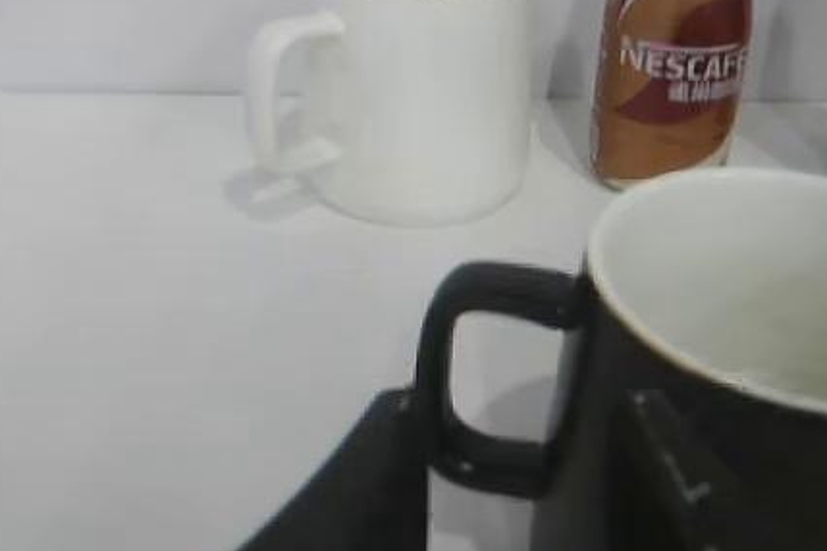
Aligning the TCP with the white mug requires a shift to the left.
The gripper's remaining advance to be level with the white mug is 8.7 inches.
